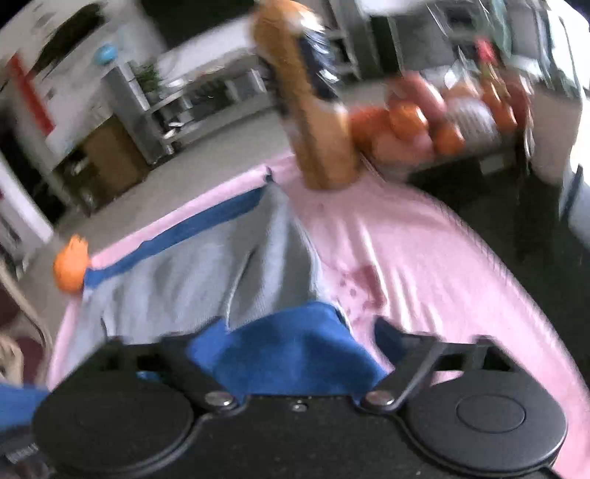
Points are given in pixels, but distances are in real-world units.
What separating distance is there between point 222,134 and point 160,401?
6.903ft

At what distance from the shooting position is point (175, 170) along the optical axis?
5.606 ft

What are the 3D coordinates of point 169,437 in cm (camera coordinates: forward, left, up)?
(3.9, 2.5, -3.5)

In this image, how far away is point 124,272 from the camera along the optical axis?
410mm

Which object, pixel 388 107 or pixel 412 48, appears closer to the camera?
pixel 388 107

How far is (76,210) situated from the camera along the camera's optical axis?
7.809 feet

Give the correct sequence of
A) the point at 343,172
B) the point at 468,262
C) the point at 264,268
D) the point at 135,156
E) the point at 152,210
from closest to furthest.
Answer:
the point at 468,262 → the point at 264,268 → the point at 343,172 → the point at 152,210 → the point at 135,156

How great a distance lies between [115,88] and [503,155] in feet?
7.76

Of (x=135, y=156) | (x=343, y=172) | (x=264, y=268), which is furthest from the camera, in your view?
(x=135, y=156)

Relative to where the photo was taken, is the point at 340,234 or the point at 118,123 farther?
the point at 118,123

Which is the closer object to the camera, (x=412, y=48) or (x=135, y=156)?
(x=412, y=48)

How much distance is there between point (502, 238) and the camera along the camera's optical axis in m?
0.23

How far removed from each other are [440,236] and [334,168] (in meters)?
0.16

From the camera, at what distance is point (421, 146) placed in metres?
0.28

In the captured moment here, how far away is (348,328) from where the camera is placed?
0.734 ft

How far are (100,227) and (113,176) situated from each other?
49.0 centimetres

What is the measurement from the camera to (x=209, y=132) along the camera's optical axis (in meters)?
2.01

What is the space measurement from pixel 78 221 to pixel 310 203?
2797 millimetres

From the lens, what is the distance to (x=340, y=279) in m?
0.26

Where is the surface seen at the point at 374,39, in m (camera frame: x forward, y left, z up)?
(1.572, -0.569, 1.644)

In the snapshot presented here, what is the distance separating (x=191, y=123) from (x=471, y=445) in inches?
91.52

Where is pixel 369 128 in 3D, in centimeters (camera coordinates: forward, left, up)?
(32.3, -9.0, 16.3)

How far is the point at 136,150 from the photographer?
71.47 inches
